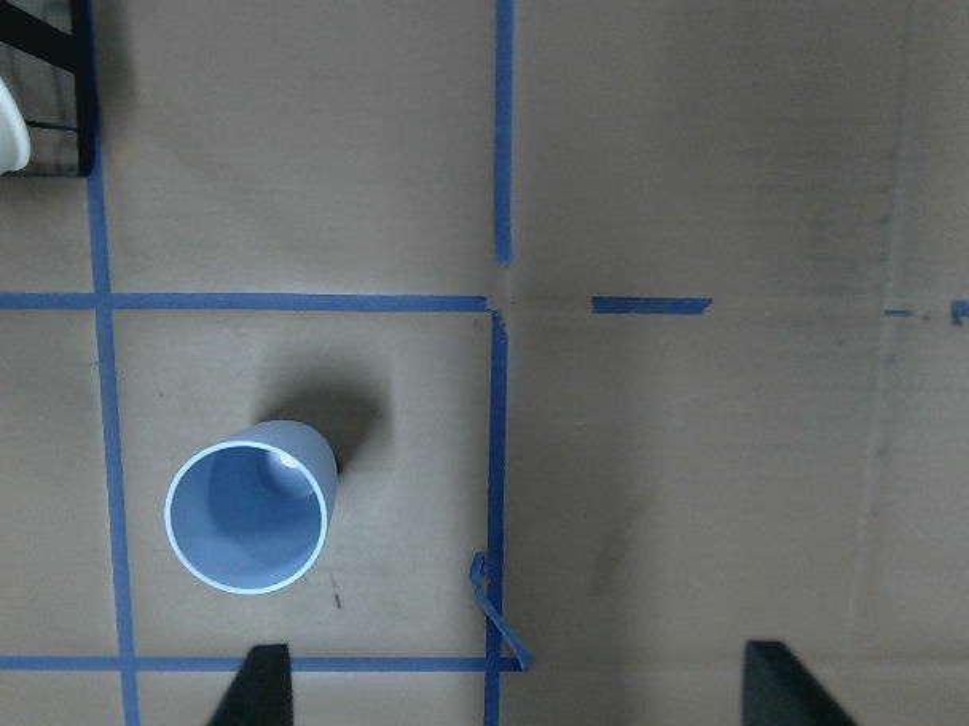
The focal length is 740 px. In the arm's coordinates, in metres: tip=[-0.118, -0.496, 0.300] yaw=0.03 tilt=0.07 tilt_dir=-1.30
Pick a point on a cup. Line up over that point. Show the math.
Cup: at (247, 505)
Where the gripper would land: (475, 395)
Error right in the image ~ -0.137 m
Error up in the image ~ -0.059 m
Image right, in the arm's axes = (cos(yaw), sin(yaw)) = (cos(0.03), sin(0.03)) = (1.000, 0.030)
Image up, in the arm's axes = (-sin(yaw), cos(yaw)) = (-0.030, 1.000)
Move = error right * image right + error up * image up = -0.137 * (1.000, 0.030) + (-0.059) * (-0.030, 1.000) = (-0.135, -0.063) m
Goal = tip + move = (-0.118, -0.496) + (-0.135, -0.063) = (-0.253, -0.559) m
Length of the move = sqrt((-0.135)**2 + (-0.063)**2) = 0.149 m
Lined up already (within 0.02 m)? 0.149 >= 0.02, so no
